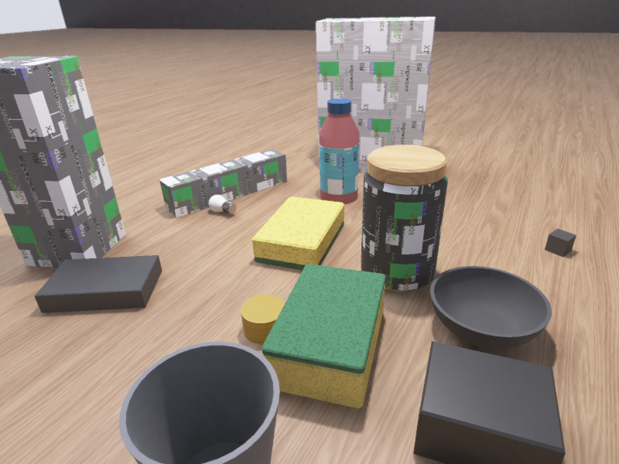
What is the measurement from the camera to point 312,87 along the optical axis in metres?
1.292

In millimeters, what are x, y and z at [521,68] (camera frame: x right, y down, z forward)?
(731, -566, 1480)

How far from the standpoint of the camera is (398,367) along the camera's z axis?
0.325 m

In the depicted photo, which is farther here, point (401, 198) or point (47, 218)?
point (47, 218)

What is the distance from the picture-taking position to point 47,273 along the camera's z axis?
0.453 m

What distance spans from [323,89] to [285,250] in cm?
30.1

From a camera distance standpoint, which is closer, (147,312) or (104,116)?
(147,312)

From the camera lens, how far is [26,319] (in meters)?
0.389

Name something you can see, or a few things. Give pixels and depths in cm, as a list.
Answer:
- block (487, 410): 24.3 cm
- box (377, 76): 60.0 cm
- bottle (339, 154): 54.2 cm

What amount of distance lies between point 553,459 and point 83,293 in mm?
374

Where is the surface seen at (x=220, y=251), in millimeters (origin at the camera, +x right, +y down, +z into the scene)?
(-100, 22, 481)

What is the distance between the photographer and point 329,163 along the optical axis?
0.552 metres

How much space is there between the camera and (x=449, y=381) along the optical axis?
0.262 metres

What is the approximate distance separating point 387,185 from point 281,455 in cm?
21.7

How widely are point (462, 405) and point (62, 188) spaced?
0.391 metres

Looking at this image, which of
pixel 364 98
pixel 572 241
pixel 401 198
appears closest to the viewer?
pixel 401 198

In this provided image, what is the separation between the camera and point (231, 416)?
26.3 centimetres

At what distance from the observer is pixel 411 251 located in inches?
14.90
